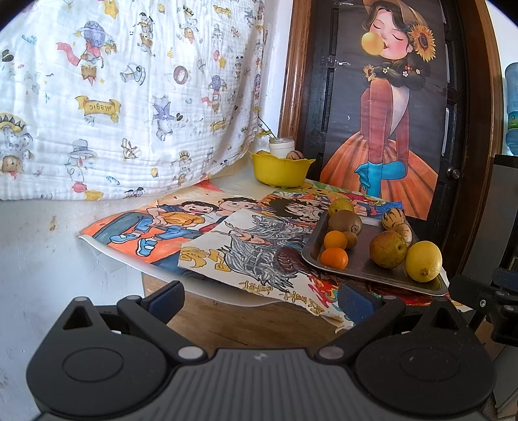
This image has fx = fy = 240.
[request] If you widened the canvas to add room next to the girl poster on the side away from the white jar, which edge would you extend, right or left?
[reply] right
[request] If a cursor that belongs on the white jar sat on the girl poster instead, which way would it be off, left or right?
[reply] right
[request] Starting from the middle of the photo, should the arm slide left or right to touch the printed cloth at x=129, y=97?
[reply] left
[request] If the photo were mistakenly rotated 180 degrees and then flipped top-to-bottom, which side of centre would the lemon be on, left or right?
[reply] left
[request] For the white jar and the lemon to be equally far from the camera by moving only the lemon, should the lemon go away from the camera or toward the camera?
[reply] away from the camera
